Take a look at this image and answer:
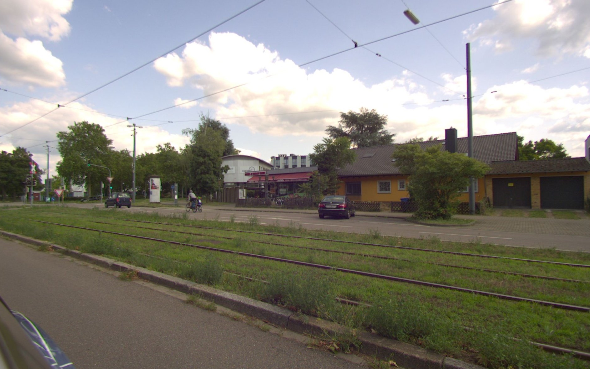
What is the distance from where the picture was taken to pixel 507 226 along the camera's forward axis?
49.1 feet

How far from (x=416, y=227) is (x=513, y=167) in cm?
1570

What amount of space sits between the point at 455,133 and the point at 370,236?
26394mm

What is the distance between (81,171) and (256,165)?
1551 inches

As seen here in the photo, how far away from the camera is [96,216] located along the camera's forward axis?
20522 mm

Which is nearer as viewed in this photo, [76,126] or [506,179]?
[506,179]

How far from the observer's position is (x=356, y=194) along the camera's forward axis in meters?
34.3

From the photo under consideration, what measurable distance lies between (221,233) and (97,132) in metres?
75.3

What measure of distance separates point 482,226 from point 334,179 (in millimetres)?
17680

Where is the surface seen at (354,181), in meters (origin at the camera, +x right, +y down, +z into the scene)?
(6.58, -0.29, 34.57)

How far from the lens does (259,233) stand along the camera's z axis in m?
11.3

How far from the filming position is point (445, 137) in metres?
31.8

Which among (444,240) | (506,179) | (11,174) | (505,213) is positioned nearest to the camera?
(444,240)

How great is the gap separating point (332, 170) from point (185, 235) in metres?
22.1

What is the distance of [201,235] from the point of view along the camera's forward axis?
10.9 metres

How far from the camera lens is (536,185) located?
22797 mm

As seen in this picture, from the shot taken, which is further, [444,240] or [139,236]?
[139,236]

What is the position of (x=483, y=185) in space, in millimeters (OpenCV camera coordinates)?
(16238, 102, 27340)

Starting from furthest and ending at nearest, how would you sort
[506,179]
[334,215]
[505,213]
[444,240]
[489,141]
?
[489,141]
[506,179]
[505,213]
[334,215]
[444,240]

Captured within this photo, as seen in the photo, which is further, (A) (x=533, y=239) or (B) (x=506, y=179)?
(B) (x=506, y=179)

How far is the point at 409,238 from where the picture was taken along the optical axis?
9.46m

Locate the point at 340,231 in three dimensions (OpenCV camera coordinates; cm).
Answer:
(182, 183, 1243)

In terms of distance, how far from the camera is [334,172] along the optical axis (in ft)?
106
